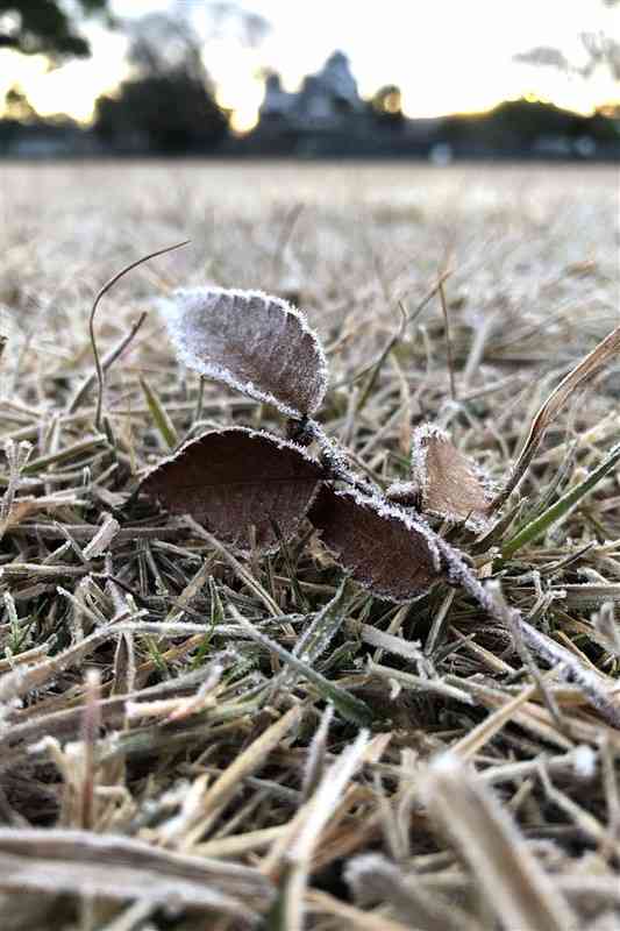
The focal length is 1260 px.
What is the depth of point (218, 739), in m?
0.181
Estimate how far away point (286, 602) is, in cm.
20.6
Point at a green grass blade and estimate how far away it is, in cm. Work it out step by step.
Pixel: (159, 416)
Edges: (141, 377), (173, 448)
Size in pixels = sqrt((173 - 141)**2 + (448 - 377)**2) = 78 px
Real size ~ 1.5 cm
Distance = focal length * real size / size in pixels = 1260 * 1.5 / 78 = 24.2 cm
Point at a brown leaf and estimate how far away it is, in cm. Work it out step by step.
Pixel: (237, 485)
Edges: (144, 478), (314, 492)
Size in pixels = sqrt((314 - 144)**2 + (492 - 478)**2) = 171 px
Real size ~ 2.7 cm
Distance = focal length * real size / size in pixels = 1260 * 2.7 / 171 = 19.9 cm
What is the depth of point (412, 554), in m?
0.192
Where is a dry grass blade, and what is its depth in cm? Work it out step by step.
Pixel: (93, 314)
Edges: (95, 428), (142, 256)
Size in pixels = sqrt((142 - 95)**2 + (428 - 256)**2) = 178 px
Real size ~ 3.2 cm
Distance = focal length * real size / size in pixels = 1260 * 3.2 / 178 = 22.7 cm
